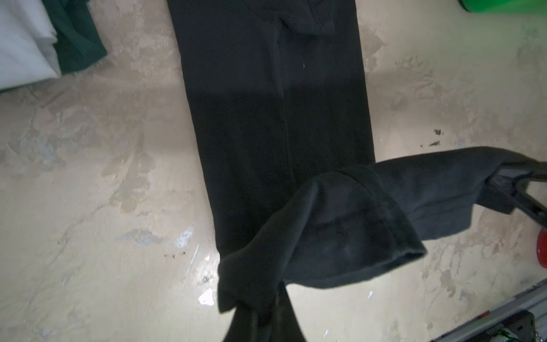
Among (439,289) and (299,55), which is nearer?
(299,55)

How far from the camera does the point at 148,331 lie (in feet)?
0.667

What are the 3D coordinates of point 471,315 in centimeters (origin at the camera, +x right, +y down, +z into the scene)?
(35.5, 24.0, 32.7)

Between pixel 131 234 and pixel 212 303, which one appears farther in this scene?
pixel 212 303

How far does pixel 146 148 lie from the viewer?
19.9cm

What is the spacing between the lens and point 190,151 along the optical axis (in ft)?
0.688

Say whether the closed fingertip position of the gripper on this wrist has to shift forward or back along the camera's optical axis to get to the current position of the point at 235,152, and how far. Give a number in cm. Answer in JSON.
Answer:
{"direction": "forward", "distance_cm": 12.5}

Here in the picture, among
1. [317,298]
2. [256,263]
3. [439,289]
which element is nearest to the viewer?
[256,263]

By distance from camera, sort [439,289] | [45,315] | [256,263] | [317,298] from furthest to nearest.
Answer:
1. [439,289]
2. [317,298]
3. [45,315]
4. [256,263]

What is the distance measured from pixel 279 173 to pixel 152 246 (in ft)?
0.515

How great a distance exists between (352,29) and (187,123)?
241mm

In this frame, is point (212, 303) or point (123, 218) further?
point (212, 303)

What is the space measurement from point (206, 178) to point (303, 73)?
0.168 m

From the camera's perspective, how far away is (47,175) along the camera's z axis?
7.05 inches

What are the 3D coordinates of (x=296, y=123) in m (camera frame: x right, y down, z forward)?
(0.039, -0.049, 0.237)

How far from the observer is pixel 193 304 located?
0.214m

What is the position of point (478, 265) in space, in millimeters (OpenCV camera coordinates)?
(366, 160, 328)

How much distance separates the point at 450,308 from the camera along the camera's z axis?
0.314 m

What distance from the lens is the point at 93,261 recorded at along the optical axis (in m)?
0.190

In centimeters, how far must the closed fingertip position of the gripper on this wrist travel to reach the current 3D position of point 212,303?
16.8

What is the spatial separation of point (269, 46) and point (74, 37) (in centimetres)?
18.1

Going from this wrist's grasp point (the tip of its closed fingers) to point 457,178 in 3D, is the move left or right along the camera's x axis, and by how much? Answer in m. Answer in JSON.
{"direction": "right", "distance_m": 0.148}

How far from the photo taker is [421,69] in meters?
0.286

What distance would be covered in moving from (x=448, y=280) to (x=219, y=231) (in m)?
0.378

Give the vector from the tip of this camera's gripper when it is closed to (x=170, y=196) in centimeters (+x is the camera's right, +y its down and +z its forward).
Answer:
(-10.0, -2.0, 11.2)

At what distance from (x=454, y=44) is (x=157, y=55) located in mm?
431

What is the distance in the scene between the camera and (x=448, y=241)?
0.309m
